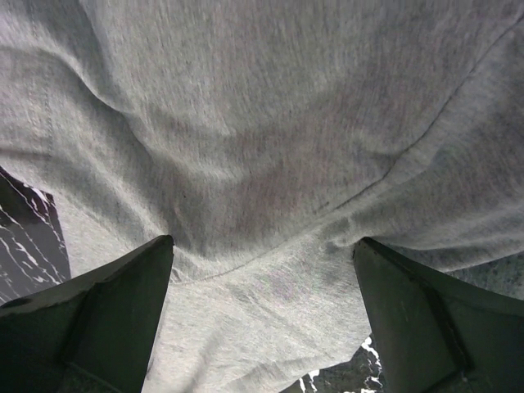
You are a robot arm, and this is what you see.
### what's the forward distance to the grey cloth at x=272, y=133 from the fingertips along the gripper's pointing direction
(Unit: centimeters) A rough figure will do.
2 cm.

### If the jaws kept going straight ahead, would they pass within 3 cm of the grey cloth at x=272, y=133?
No.

